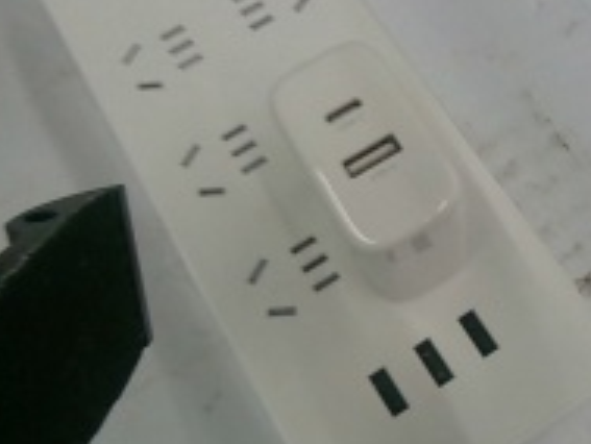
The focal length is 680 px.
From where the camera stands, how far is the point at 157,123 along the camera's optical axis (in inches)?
8.45

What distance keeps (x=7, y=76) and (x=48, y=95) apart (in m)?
0.019

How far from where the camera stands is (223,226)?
7.82 inches

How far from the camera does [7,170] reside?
10.05 inches

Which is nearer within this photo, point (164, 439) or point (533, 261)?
point (533, 261)

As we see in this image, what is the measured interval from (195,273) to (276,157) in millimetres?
40

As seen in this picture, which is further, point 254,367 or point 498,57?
point 498,57

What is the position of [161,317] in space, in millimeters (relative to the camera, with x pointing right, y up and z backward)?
(-41, -30, -225)

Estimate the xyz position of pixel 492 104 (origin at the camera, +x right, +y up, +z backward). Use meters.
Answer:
(0.068, 0.040, -0.227)

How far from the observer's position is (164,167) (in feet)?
0.686

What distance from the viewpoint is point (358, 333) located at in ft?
0.590

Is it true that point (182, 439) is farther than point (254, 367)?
Yes

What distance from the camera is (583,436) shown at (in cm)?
18.5

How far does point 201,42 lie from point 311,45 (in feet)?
0.113

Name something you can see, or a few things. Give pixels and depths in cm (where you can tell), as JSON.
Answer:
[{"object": "charger", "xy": [370, 170], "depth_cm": 14.2}, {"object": "strip", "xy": [329, 229]}]

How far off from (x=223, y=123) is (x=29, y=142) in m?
0.085

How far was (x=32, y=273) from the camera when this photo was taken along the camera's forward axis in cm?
7.7

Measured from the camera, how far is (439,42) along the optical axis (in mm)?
240
